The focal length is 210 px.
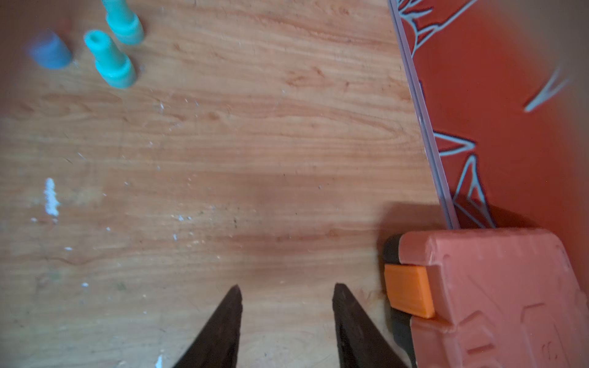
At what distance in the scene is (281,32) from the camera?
0.853 feet

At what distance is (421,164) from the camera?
262mm

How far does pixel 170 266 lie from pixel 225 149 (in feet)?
0.34

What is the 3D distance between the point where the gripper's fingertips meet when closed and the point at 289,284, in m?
0.09

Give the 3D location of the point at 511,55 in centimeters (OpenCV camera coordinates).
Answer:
(27.6, -14.3, 25.4)

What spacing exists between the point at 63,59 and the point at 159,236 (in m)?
0.17

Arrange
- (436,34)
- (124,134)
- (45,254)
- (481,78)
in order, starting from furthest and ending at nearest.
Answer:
1. (436,34)
2. (481,78)
3. (124,134)
4. (45,254)

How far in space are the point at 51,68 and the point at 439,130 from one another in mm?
487

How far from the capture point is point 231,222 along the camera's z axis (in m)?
0.18

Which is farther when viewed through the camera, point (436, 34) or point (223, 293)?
point (436, 34)

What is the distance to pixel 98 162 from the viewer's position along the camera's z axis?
0.552 ft

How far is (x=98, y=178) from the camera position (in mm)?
165

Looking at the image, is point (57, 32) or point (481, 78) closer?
point (57, 32)

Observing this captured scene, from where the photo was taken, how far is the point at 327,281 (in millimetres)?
190

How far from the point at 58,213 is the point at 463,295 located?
0.31 metres

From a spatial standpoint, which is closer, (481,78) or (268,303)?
(268,303)

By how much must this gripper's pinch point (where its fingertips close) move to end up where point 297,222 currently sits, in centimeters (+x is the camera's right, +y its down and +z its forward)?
(0.8, -1.2, 10.3)

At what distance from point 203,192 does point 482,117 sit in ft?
1.22

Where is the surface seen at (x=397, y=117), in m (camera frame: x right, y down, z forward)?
(0.144, -0.076, 0.273)

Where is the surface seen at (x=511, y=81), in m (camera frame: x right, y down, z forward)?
(0.277, -0.113, 0.255)

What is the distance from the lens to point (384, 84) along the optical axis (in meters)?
0.28

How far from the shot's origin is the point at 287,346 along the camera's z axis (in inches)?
6.60

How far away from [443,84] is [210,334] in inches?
17.00

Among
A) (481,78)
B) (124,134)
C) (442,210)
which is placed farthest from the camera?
(481,78)

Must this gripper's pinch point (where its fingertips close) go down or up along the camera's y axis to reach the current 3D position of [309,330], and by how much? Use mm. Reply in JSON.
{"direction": "down", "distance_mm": 69}

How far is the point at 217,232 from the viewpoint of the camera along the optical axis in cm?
17.7

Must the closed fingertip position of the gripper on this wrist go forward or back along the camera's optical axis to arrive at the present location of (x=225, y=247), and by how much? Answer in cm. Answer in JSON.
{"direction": "forward", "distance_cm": 8.1}
